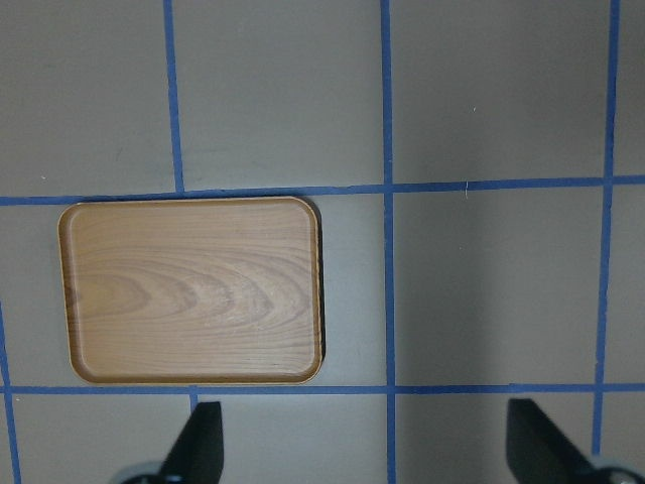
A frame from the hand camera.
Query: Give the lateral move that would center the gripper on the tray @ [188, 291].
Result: 175 millimeters left
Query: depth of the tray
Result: 556 millimeters
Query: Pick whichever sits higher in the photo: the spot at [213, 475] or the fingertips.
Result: the fingertips
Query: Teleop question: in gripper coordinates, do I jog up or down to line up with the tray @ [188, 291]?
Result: down
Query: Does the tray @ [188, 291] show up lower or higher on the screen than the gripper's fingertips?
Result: higher
